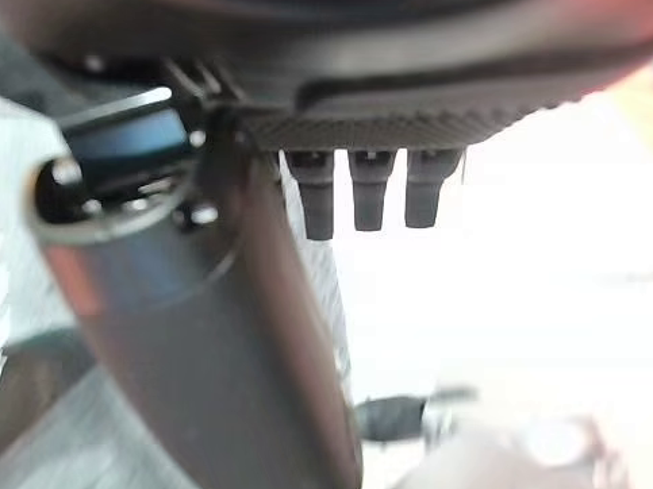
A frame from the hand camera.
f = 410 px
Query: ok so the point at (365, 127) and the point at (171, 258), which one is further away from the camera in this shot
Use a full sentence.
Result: In terms of distance to the camera, between the point at (365, 127) and the point at (171, 258) the larger belongs to the point at (365, 127).
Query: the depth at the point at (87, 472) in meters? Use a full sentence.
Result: In camera coordinates, the point at (87, 472) has a depth of 0.204 metres.
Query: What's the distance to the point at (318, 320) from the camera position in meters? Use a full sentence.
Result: The camera sees the point at (318, 320) at a depth of 0.068 metres.
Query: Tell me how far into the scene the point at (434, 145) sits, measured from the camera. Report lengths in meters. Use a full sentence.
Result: Judging by eye, the point at (434, 145) is 0.073 metres from the camera.
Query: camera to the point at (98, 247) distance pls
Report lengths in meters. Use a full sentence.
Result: The camera sees the point at (98, 247) at a depth of 0.040 metres.
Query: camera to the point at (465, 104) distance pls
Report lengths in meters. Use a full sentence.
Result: The camera sees the point at (465, 104) at a depth of 0.057 metres.
